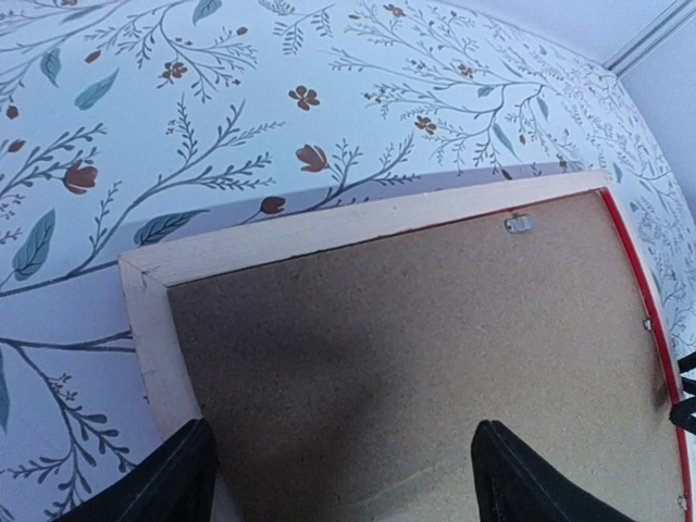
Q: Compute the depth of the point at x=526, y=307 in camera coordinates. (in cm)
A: 17.3 cm.
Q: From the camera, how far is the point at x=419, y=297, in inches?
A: 6.4 in, roughly.
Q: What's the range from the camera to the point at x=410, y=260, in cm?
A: I'd say 16.7 cm.
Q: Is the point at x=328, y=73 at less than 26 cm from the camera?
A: Yes.
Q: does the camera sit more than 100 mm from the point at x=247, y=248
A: Yes.
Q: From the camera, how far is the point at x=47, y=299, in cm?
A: Approximately 10.7 cm.
